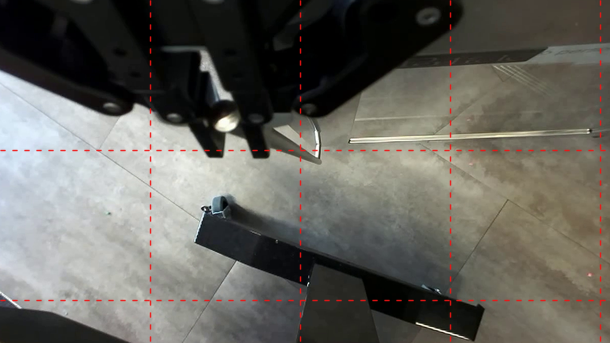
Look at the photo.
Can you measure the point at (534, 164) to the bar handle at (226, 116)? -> 36.2 inches or so.
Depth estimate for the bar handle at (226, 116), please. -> Around 5.8 inches.
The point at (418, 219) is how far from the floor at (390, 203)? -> 3.0 inches or so.
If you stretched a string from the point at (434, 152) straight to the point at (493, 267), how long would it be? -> Straight line: 11.9 inches.
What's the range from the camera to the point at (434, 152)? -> Looks like 35.1 inches.
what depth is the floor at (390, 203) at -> Roughly 35.4 inches.
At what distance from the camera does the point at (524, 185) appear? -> It's 34.3 inches away.
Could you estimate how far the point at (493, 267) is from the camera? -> 34.5 inches or so.
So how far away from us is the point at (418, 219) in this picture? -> About 35.1 inches.
